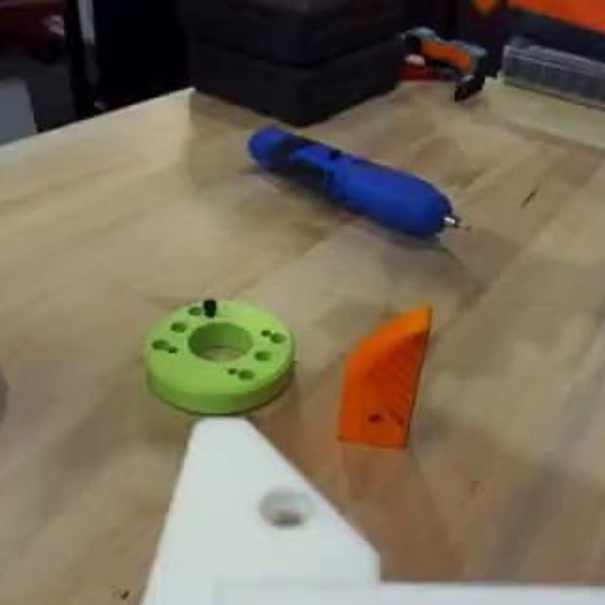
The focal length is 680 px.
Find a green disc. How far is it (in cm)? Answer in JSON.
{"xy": [218, 346], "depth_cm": 43.4}
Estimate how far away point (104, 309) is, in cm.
45.6
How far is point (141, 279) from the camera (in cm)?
48.9
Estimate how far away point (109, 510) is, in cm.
33.2
